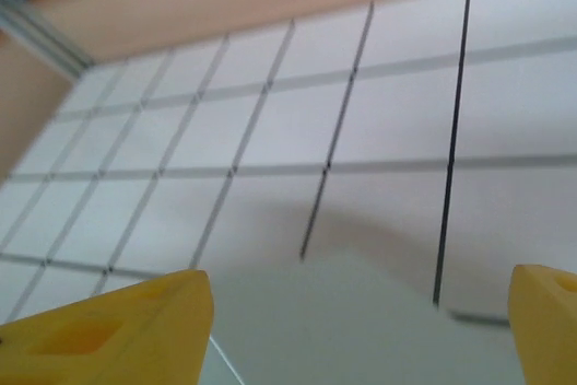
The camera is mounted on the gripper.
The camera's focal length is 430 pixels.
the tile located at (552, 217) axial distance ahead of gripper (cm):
13.3
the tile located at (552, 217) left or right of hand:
right
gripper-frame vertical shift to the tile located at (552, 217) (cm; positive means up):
-8.3
